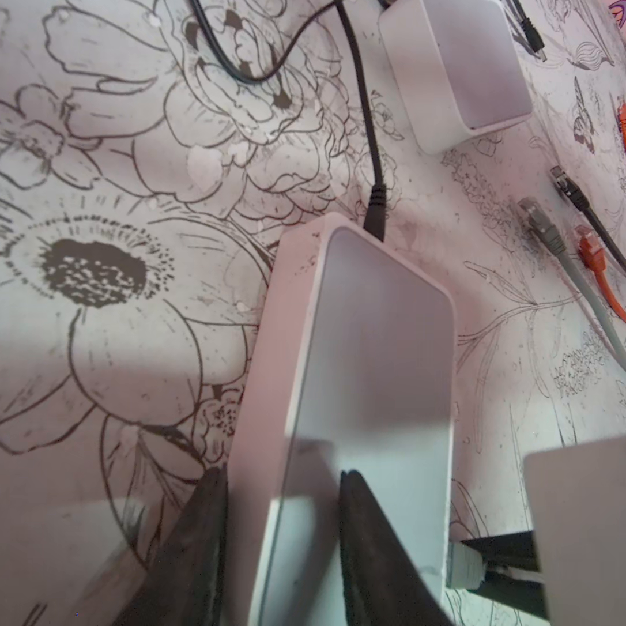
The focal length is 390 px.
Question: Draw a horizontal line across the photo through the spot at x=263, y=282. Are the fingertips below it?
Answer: yes

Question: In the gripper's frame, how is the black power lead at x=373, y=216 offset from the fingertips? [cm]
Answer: right: 3.7 cm, up: 3.9 cm and forward: 8.1 cm

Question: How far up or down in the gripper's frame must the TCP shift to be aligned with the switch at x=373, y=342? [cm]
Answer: up: 2.2 cm

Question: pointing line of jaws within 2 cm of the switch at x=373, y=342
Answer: no

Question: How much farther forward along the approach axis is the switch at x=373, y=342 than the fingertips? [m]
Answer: 0.028 m

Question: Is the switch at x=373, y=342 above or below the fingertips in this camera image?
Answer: above

